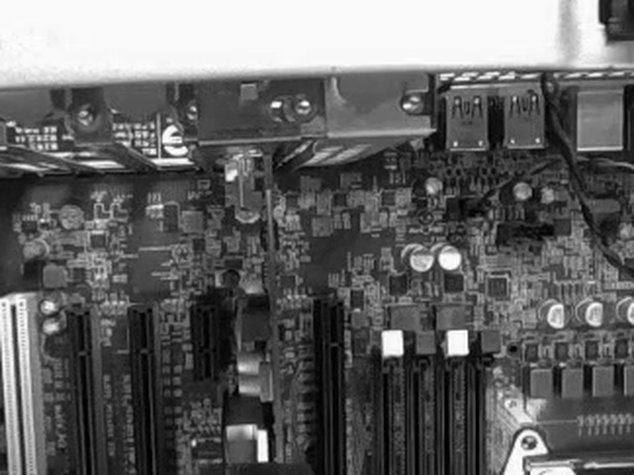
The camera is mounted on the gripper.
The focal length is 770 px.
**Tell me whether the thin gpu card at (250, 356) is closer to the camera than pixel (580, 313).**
Yes

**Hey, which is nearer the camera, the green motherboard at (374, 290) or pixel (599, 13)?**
Pixel (599, 13)

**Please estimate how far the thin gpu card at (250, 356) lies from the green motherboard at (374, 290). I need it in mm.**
77 mm

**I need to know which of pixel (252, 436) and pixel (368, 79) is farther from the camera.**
Pixel (252, 436)

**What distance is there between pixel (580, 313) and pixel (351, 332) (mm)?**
76 mm

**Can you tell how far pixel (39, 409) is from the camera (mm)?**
246 mm

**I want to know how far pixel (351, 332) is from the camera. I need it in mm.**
261 mm

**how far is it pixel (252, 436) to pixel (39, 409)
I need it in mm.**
97 mm

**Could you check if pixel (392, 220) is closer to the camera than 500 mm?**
Yes

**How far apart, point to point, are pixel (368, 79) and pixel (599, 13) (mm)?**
38 mm

